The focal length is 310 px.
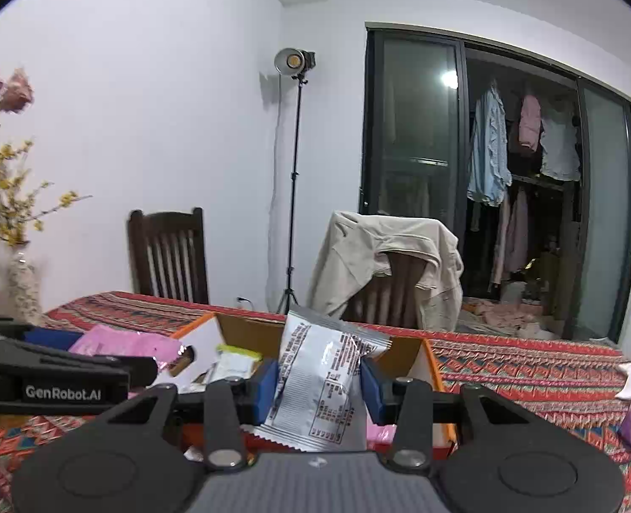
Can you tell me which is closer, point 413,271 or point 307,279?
point 413,271

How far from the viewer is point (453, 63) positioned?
172.2cm

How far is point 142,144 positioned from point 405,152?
1604 millimetres

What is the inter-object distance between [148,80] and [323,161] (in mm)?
1189

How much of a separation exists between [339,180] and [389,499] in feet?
6.272

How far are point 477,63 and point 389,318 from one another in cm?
215.3

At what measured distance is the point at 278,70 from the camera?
162.1 centimetres

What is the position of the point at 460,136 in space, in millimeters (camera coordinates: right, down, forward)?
(931, -809, 1789)

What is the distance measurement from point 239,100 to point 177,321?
128.5cm

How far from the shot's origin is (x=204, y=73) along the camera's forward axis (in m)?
1.127

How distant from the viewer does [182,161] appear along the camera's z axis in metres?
1.091

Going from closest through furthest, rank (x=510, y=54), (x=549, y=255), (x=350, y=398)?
(x=350, y=398) → (x=510, y=54) → (x=549, y=255)

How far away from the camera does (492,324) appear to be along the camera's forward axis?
2.698 meters

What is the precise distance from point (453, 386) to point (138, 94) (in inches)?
44.41

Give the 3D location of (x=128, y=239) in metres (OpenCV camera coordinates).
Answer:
(-0.581, -0.067, 0.856)

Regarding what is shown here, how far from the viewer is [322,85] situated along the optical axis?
5.842ft

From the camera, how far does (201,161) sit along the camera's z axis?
3.995 ft

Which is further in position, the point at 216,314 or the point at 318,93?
the point at 318,93

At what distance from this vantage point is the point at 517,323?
8.624ft

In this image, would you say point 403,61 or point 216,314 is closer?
point 216,314

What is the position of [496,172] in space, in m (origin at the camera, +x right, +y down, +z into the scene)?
(1.437, -0.713, 2.157)

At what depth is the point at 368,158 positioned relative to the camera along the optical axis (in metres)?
1.916

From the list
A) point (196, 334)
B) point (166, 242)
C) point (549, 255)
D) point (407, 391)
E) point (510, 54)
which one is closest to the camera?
point (407, 391)
